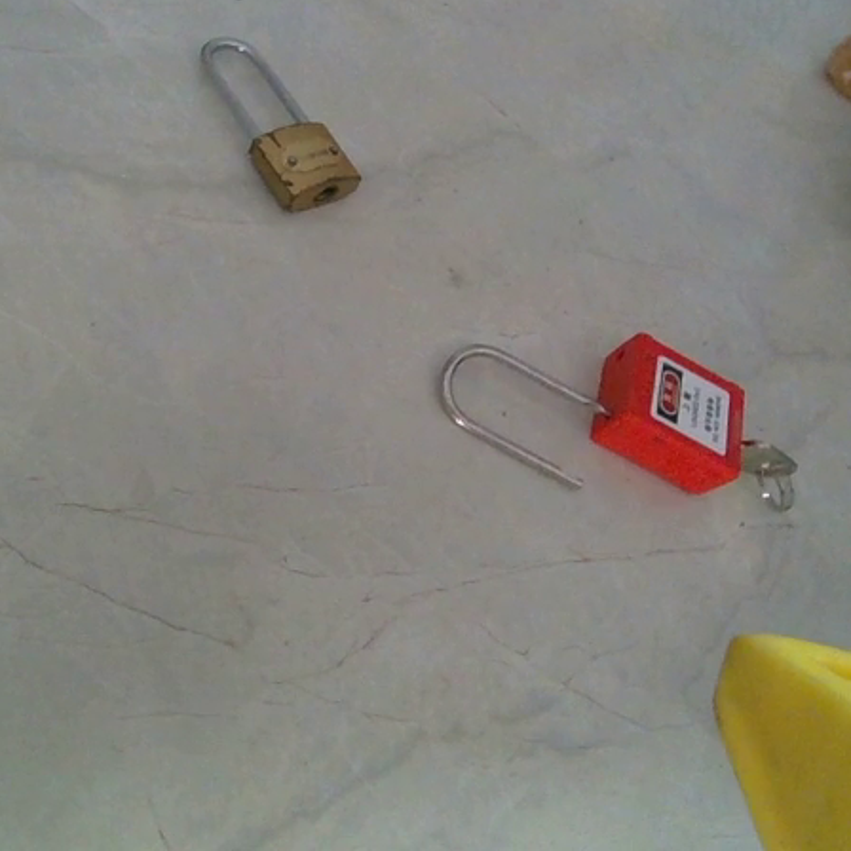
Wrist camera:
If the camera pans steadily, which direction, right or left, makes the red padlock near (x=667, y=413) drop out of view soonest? left
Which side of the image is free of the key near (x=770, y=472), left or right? left
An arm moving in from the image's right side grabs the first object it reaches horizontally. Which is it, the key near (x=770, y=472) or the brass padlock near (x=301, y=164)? the key
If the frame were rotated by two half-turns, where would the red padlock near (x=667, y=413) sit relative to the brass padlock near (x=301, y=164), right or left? right
